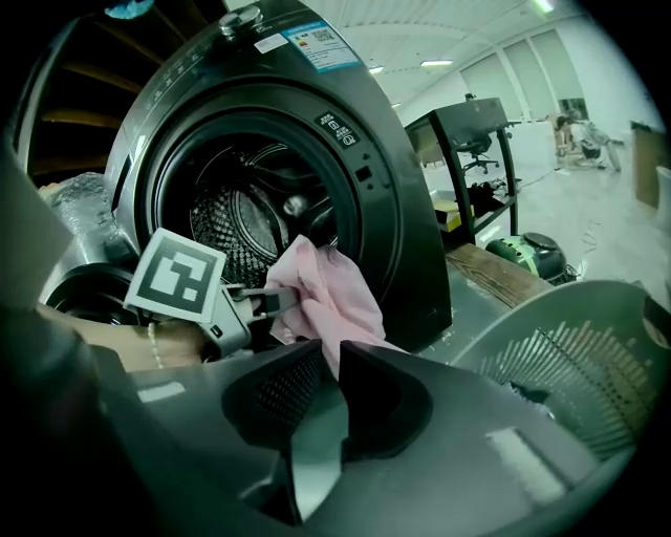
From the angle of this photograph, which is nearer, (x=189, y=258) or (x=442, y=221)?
(x=189, y=258)

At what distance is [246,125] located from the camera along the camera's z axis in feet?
0.493

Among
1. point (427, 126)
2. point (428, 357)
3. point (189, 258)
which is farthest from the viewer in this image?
point (427, 126)

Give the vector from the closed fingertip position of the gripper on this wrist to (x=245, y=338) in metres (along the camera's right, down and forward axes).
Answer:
(-0.070, 0.012, 0.014)

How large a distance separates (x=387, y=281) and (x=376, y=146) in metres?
0.199

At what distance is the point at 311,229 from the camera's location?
664 mm

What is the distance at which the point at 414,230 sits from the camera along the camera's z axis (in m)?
0.222

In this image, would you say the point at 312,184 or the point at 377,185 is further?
the point at 312,184

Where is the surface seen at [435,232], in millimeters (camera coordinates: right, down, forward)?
(165, -50, 231)

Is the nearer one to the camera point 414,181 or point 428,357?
point 414,181

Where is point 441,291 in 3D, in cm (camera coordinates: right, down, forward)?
(22.2, 5.7, 28.8)

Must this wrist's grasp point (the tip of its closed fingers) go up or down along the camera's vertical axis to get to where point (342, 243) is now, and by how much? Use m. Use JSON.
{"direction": "up", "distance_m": 0.082}

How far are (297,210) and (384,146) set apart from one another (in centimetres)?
52.1

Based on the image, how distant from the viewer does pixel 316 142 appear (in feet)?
0.558

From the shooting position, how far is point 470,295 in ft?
1.334

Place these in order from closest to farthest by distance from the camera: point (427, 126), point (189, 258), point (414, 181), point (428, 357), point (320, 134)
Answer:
1. point (189, 258)
2. point (320, 134)
3. point (414, 181)
4. point (428, 357)
5. point (427, 126)

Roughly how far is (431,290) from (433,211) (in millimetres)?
151

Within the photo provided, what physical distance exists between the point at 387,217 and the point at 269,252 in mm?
602

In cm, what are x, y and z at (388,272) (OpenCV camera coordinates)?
(8.8, 1.4, 24.8)

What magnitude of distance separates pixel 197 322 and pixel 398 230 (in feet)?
0.822

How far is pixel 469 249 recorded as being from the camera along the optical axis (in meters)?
0.542

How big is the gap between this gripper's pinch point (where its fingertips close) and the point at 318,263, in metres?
0.115

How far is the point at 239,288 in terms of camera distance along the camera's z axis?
0.138 m

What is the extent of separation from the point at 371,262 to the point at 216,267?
204 mm

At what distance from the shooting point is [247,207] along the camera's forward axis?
23.77 inches

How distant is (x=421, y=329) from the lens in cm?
32.9

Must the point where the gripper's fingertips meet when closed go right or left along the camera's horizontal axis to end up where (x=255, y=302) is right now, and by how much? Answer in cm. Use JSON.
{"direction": "left", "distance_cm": 7.7}
